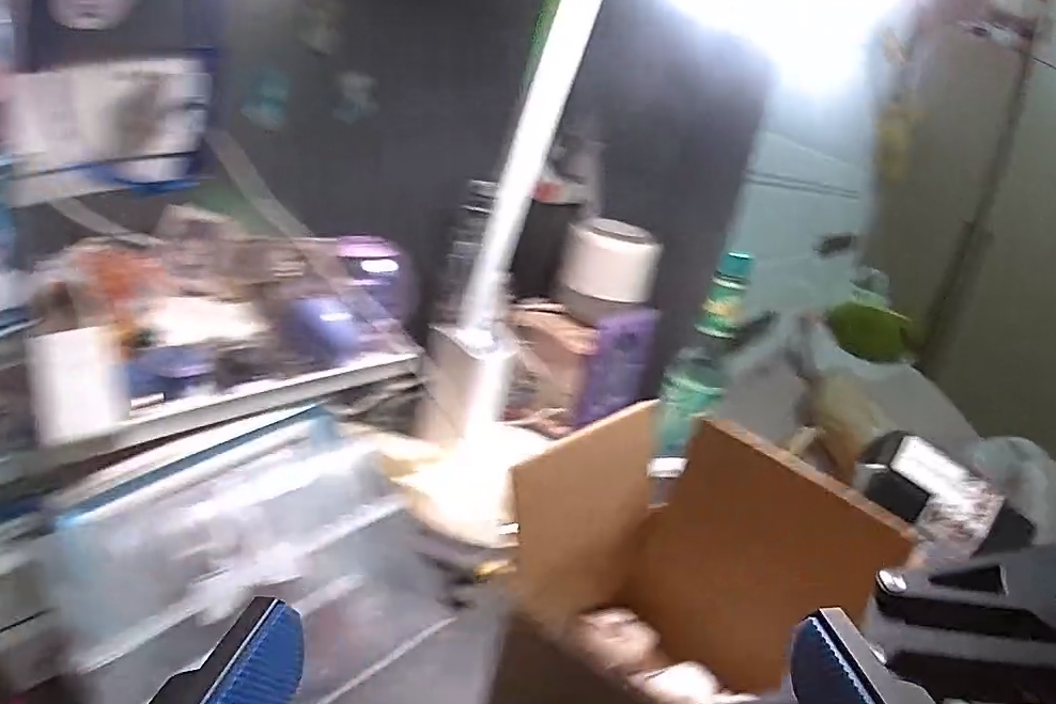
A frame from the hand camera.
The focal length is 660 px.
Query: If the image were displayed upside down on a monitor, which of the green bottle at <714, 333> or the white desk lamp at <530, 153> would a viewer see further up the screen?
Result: The green bottle
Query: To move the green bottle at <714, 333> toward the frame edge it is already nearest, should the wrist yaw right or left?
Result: Left
